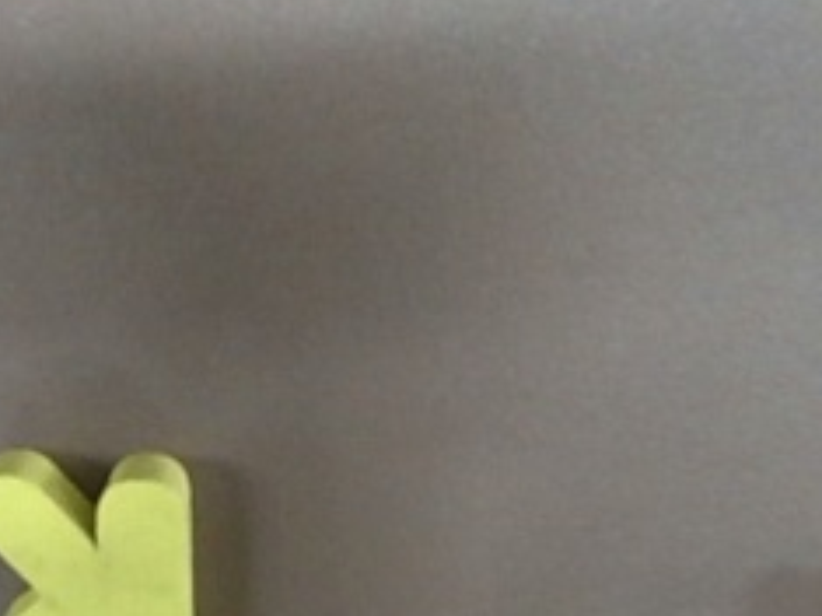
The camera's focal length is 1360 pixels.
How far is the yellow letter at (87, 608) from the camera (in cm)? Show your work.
True size ≈ 1.8 cm
Endpoints: (11, 611), (189, 606)
Apparent size = sqrt((189 - 11)^2 + (611 - 606)^2) = 178 px
Distance from the camera = focal length * true size / apparent size = 1360 * 1.8 / 178 = 13.8 cm
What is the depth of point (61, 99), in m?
0.128
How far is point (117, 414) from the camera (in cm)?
13.9
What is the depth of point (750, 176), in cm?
12.9
